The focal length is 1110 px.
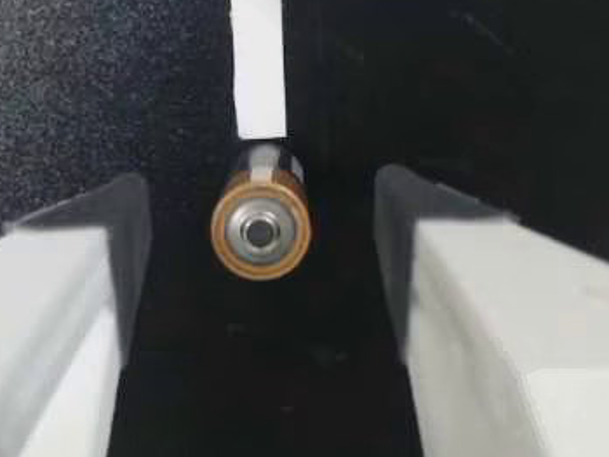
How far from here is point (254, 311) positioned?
20.7 cm

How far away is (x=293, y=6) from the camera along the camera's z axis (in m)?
0.20

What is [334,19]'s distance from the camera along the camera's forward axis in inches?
7.77

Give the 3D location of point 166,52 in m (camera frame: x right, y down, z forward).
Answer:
(-0.025, -0.032, 0.198)

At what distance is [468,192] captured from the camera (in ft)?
0.67

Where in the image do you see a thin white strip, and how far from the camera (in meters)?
(253, 9), 0.197 meters

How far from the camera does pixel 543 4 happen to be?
0.647 feet

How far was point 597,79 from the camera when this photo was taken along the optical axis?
20.0 centimetres

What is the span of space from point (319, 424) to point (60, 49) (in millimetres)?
85

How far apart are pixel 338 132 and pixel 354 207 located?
0.01 meters

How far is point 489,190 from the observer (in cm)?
20.3

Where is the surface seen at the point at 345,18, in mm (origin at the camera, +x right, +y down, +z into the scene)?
(7, -37, 197)

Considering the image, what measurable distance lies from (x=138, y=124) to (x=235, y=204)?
2.01 inches

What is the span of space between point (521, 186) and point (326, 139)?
0.119ft

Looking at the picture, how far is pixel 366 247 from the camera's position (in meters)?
0.20
